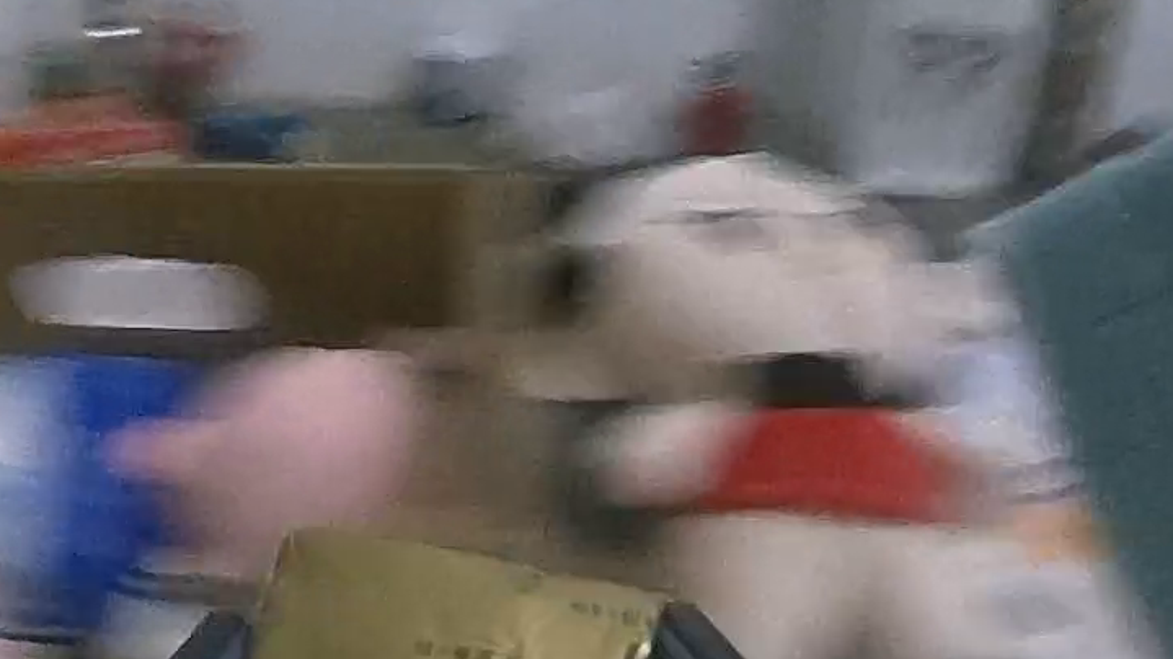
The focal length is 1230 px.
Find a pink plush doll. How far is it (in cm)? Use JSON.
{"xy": [297, 437], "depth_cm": 33.6}
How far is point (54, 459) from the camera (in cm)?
36.7
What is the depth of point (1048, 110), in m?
1.714
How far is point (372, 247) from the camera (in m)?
0.432
